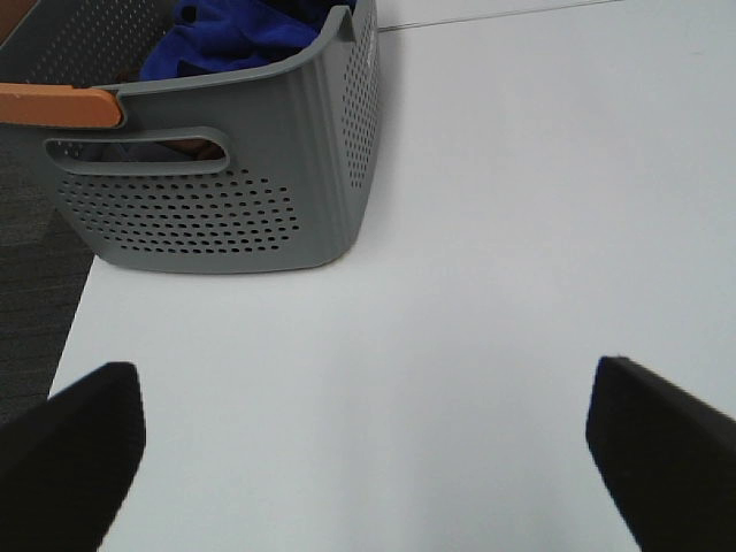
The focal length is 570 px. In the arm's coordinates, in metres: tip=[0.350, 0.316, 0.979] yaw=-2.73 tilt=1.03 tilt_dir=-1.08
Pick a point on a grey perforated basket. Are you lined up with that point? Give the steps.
Grey perforated basket: pixel (231, 196)
Going straight down, the gripper lands: below the picture
Offset right in the picture ≈ -0.107 m
Offset up in the picture ≈ 0.218 m
Picture right, in the arm's axes = (cos(yaw), sin(yaw)) = (cos(-2.73), sin(-2.73)) = (-0.916, -0.400)
Picture up, in the arm's axes = (-sin(yaw), cos(yaw)) = (0.400, -0.916)
Move = offset right × picture right + offset up × picture up = -0.107 × (-0.916, -0.400) + 0.218 × (0.400, -0.916) = (0.185, -0.157) m
Target = tip + move = (0.350, 0.316) + (0.185, -0.157) = (0.535, 0.159) m
Length of the move = √(0.185² + (-0.157)²) = 0.243 m
Lined up (within 0.02 m)? 0.243 ≥ 0.02, so no
